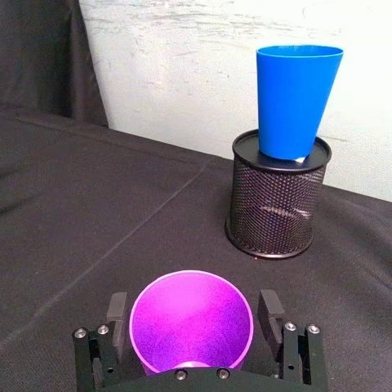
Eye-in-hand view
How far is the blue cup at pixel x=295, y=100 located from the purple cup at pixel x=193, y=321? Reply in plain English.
I'd say 17.0 centimetres.
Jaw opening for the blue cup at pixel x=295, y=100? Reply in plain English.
Just about 5.1 centimetres.
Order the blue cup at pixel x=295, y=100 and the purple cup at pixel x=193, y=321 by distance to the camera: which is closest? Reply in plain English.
The closer one is the purple cup.
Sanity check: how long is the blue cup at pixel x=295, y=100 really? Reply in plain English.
9.5 centimetres end to end.
